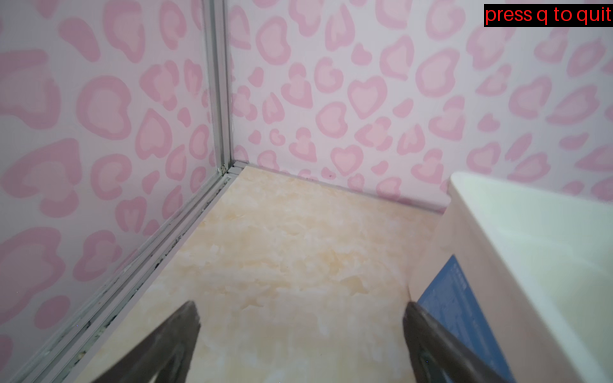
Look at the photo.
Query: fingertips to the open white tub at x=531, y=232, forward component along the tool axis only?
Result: 5.7 inches ahead.
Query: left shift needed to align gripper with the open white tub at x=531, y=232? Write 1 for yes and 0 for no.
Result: 0
